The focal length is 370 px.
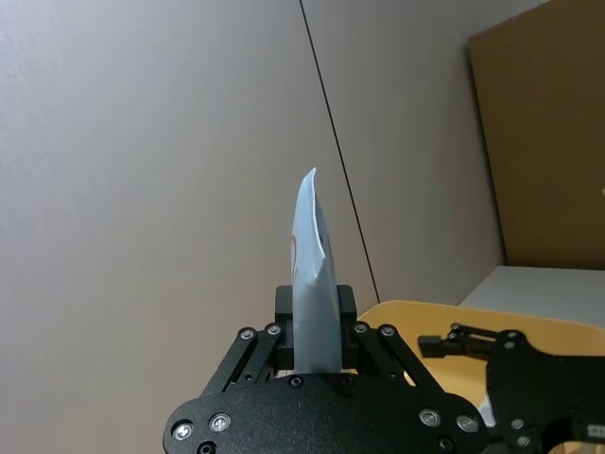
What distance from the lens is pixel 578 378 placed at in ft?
0.71

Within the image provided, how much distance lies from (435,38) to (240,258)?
58.4cm

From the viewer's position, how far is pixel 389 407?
11.1cm

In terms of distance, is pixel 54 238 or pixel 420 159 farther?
pixel 420 159

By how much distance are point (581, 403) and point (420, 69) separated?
24.08 inches

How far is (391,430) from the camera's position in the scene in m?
0.10

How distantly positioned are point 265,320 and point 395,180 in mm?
327

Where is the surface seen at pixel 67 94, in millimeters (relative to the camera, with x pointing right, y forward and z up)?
(-208, 327, 119)

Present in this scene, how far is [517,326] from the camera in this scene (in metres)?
0.46

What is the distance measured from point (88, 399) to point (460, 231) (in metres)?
0.69

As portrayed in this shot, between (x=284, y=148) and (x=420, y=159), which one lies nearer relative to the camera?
(x=284, y=148)

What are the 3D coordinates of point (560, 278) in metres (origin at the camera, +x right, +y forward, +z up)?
(0.524, 0.746, -0.101)

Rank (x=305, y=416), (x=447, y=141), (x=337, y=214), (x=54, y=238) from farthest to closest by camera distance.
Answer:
(x=447, y=141) → (x=337, y=214) → (x=54, y=238) → (x=305, y=416)

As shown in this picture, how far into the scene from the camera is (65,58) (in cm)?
32.6

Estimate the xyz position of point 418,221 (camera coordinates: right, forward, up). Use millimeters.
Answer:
(209, 665, 12)

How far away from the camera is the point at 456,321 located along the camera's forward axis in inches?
20.33

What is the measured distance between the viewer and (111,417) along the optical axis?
1.124ft

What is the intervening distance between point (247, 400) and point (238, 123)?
0.37 meters

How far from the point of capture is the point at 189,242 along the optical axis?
15.65 inches

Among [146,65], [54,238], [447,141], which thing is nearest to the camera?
[54,238]

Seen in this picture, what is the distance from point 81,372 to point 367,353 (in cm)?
30.0

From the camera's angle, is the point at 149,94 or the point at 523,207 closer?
the point at 149,94

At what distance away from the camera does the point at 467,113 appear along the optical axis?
2.570 ft
